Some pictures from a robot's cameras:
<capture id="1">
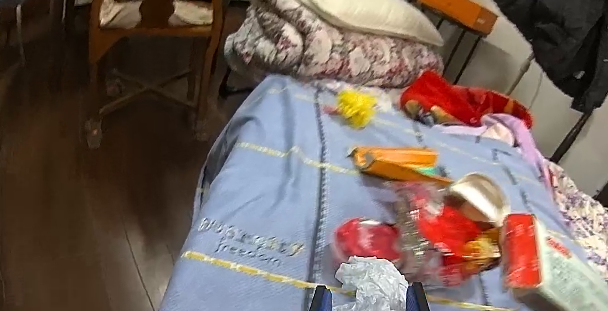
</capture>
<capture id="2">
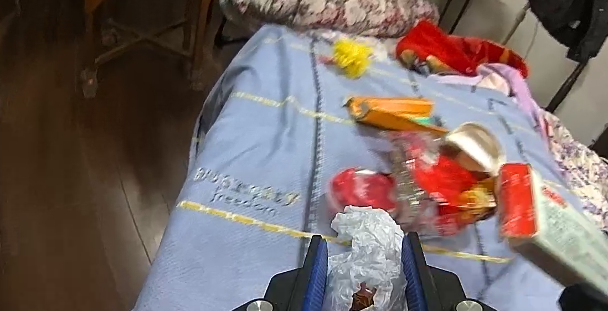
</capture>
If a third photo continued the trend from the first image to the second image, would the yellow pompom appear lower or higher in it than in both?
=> Higher.
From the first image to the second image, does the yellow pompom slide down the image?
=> No.
